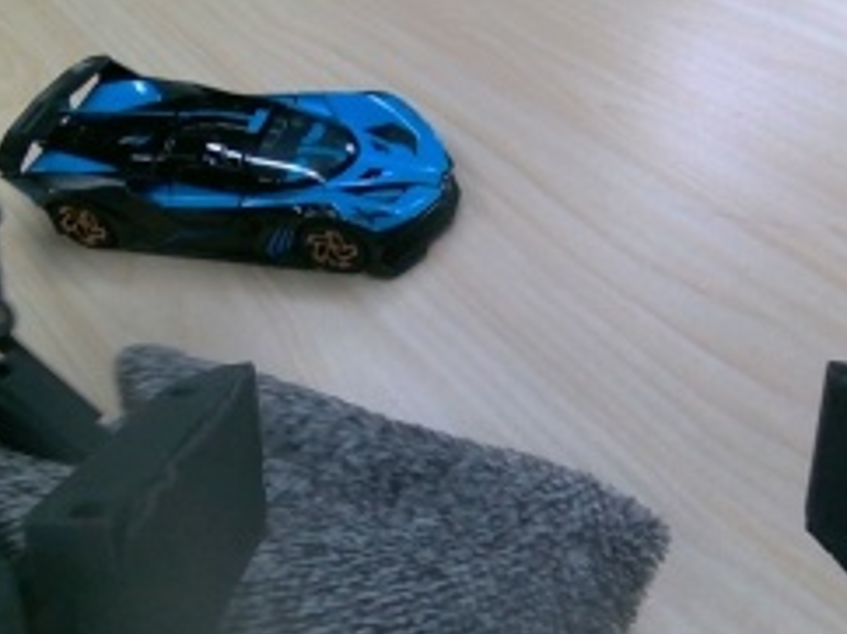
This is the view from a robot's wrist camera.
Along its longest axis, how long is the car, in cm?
15.5
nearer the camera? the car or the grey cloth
grey cloth
